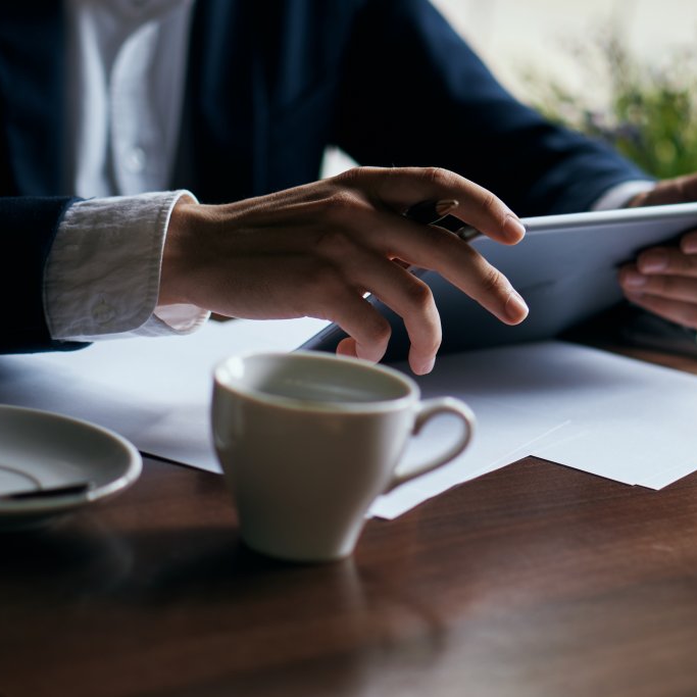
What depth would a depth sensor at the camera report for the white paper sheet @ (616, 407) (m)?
Approximately 0.786 m.
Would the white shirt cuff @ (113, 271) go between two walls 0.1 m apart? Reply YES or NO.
YES.
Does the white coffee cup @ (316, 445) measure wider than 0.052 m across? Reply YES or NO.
YES.
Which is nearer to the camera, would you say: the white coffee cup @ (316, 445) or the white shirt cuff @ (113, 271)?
The white coffee cup.
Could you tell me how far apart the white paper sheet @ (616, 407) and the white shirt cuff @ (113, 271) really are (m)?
Approximately 0.254 m.
